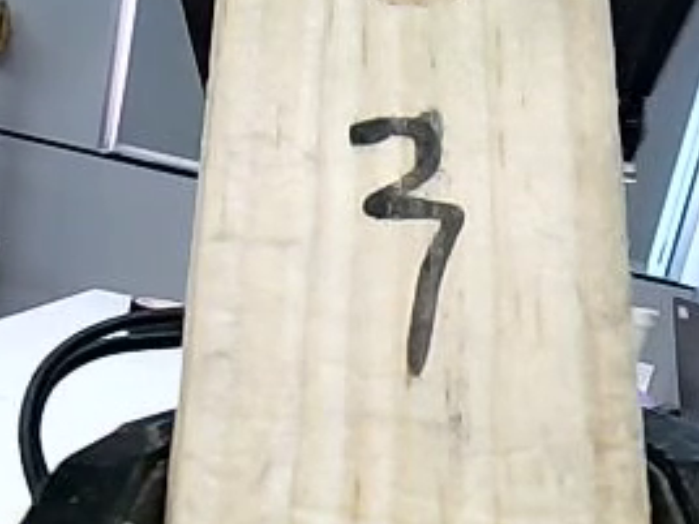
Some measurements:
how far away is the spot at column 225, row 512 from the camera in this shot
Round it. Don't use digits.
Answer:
Six centimetres.
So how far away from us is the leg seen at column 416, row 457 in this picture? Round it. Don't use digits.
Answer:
Seven centimetres.
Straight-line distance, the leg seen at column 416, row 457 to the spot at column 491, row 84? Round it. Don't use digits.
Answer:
Four centimetres.
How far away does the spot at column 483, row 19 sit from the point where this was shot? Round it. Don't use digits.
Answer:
Eight centimetres.
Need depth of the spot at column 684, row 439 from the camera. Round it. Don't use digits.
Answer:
Seven centimetres.
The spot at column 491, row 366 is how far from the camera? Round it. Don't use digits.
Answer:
Seven centimetres.
